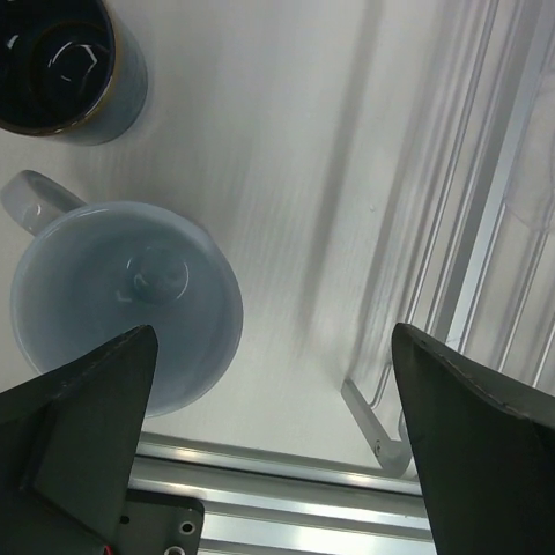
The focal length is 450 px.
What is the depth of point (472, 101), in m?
0.255
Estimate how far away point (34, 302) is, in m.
0.168
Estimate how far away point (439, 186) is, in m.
0.265
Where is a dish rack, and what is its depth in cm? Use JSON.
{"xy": [503, 257], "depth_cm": 27.7}
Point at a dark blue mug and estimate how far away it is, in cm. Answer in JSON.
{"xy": [46, 68], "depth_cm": 22.6}
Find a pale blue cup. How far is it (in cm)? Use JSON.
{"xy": [108, 268], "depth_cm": 20.7}
